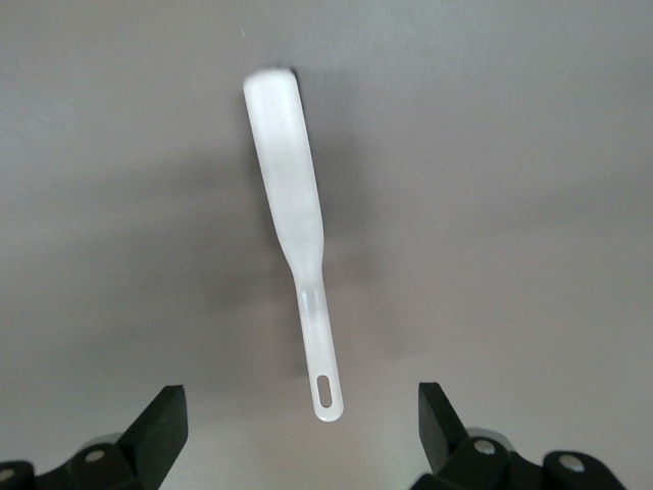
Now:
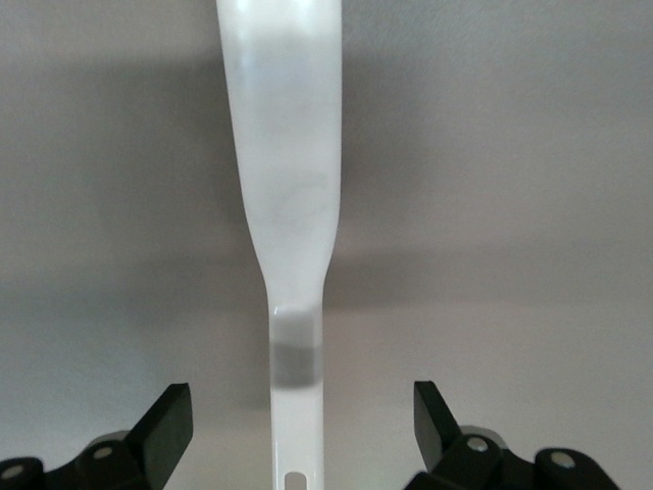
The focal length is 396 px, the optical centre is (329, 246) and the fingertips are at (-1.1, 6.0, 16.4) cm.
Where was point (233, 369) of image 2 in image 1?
[279, 347]
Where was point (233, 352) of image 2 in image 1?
[278, 335]
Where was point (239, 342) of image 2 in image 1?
[281, 327]
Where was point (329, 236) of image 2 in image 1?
[320, 241]
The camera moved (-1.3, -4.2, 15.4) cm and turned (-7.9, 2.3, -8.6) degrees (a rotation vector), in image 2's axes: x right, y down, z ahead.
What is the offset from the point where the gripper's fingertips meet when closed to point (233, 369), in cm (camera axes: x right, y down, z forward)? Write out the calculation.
In image 1: (279, 347)
Lens distortion: small
Without the rotation = (279, 347) rotated by (7.9, -2.3, 8.6) degrees = (254, 282)
Shift in y = 282 − 369 = -87 px
Pixels from centre = 282 − 246 = 36 px
Depth = (focal length × move down − pixels from centre × move ahead) / shift = (396 × (-4.2) − 36 × 15.4) / (-87) = (-1663.2 − 554.4) / (-87) = -2217.6 / (-87) = 25.5 cm
Right of the camera = (x − centre x) × depth / focal length = (233 − 329) × 25.5 / 396 = -6.2 cm
Down from the camera = (y − centre y) × depth / focal length = (369 − 246) × 25.5 / 396 = 7.9 cm
From the fingertips = (right, down, depth) − fingertips = (-6.2, 7.9, 25.5) − (-1.1, 6.0, 16.4) = (-5.1, 1.9, 9.1) cm
Between the fingers? no
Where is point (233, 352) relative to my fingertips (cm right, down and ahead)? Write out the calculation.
In image 1: (278, 335)
Lens distortion: small
Without the rotation = (278, 335) rotated by (7.9, -2.3, 8.6) degrees = (254, 270)
Shift in y = 270 − 352 = -82 px
Pixels from centre = 270 − 246 = 24 px
Depth = (focal length × move down − pixels from centre × move ahead) / shift = (396 × (-4.2) − 24 × 15.4) / (-82) = (-1663.2 − 369.6) / (-82) = -2032.8 / (-82) = 24.8 cm
Right of the camera = (x − centre x) × depth / focal length = (233 − 329) × 24.8 / 396 = -6.0 cm
Down from the camera = (y − centre y) × depth / focal length = (352 − 246) × 24.8 / 396 = 6.6 cm
From the fingertips = (right, down, depth) − fingertips = (-6.0, 6.6, 24.8) − (-1.1, 6.0, 16.4) = (-4.9, 0.6, 8.4) cm
Between the fingers? no
